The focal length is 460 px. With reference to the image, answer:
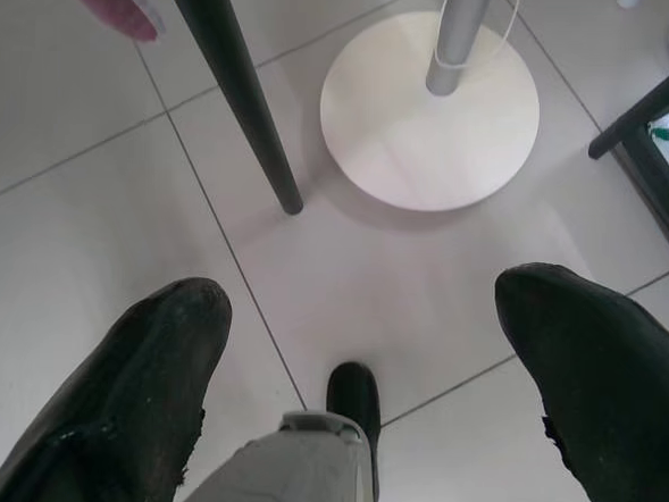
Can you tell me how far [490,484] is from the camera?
0.595m

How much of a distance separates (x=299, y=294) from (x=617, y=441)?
23.57 inches

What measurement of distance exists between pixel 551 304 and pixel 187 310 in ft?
0.213

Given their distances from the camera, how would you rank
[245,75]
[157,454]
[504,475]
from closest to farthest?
1. [157,454]
2. [245,75]
3. [504,475]

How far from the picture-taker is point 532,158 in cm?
67.9

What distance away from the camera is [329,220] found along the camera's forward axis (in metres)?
0.676

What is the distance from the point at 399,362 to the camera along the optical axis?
0.637m

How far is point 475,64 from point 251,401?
0.571 meters

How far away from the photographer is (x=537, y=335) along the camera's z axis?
88mm

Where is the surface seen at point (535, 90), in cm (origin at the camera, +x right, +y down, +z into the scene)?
(29.2, -23.3, 66.7)

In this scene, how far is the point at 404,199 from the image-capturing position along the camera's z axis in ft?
2.035

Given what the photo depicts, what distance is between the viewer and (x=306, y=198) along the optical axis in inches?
27.16

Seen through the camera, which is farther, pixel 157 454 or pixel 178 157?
pixel 178 157

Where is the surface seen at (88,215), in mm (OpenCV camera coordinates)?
(-392, -57, 723)

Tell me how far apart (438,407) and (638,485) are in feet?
1.968

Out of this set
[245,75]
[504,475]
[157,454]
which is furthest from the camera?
[504,475]

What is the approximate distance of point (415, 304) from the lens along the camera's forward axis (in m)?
0.645

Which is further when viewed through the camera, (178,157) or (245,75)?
(178,157)

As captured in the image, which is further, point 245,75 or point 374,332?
point 374,332

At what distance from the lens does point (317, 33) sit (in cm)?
75.7

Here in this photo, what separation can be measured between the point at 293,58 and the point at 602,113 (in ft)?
1.588

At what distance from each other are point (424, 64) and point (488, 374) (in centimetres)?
44.8

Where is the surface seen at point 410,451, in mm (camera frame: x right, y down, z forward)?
(101, 265, 612)
